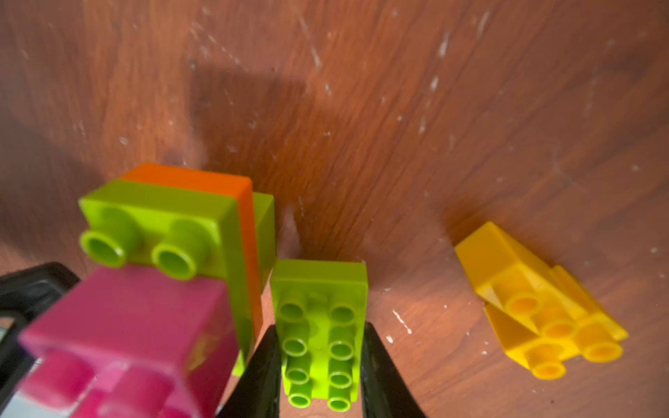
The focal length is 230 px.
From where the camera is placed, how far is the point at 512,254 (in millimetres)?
69

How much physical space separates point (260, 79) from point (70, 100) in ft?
0.224

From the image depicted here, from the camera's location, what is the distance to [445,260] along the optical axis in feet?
0.303

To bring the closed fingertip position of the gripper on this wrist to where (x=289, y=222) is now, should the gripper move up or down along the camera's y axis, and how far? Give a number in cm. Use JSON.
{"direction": "up", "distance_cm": 4.5}

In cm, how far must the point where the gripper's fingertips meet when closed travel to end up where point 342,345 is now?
1.6

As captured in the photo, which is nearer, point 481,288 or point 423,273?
point 481,288

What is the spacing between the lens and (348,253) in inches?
3.80

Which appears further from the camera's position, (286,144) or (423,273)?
(423,273)

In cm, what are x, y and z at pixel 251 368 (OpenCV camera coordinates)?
(-2.0, 4.1, 6.4)

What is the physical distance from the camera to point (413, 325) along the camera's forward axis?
11.5cm

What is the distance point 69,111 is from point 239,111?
0.063m

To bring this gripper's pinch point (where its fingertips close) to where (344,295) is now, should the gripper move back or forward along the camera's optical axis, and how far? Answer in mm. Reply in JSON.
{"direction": "back", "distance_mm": 22}

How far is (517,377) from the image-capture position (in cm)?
12.6

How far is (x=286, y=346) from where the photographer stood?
8.0 cm

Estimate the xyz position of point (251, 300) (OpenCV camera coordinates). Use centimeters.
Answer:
(-2.2, 2.7, 7.1)

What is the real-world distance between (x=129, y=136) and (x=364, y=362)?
109 millimetres

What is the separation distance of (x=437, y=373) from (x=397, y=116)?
139mm

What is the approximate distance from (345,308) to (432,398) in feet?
0.417

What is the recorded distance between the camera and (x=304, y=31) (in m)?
0.061

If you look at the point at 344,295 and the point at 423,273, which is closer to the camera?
the point at 344,295

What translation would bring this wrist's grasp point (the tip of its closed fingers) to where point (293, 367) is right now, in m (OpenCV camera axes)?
(-0.012, 0.002, -0.013)

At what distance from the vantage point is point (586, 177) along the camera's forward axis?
2.76 inches

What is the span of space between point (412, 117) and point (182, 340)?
0.075 meters

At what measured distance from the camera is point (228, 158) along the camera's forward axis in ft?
0.270

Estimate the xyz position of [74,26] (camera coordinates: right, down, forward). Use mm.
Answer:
(-73, -48, 68)
